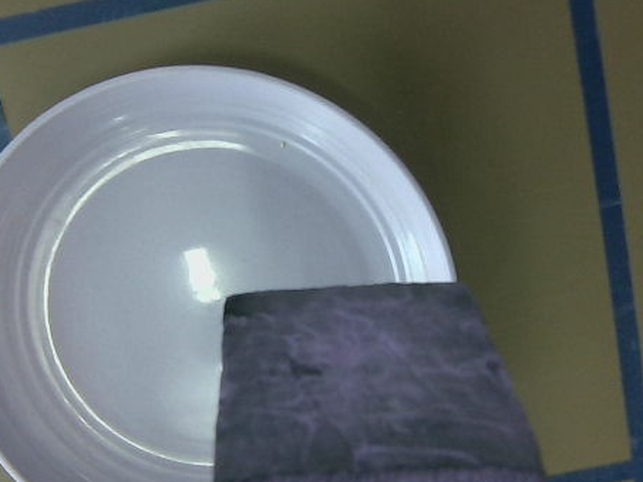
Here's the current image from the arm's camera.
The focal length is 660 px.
The rough purple foam cube near <374, 434> sits 0.126 m from the camera.
The glossy pale lavender plate near <6, 300> sits 0.260 m from the camera.
The spot at <114, 86> sits 0.238 m from the camera.
The spot at <110, 93> sits 0.240 m from the camera.
The spot at <300, 457> sits 0.121 m from the camera.
The spot at <177, 53> sits 0.259 m from the camera.
The distance from the camera to the spot at <108, 331> is 0.274 m.
The distance from the camera to the spot at <353, 87> is 0.264 m.
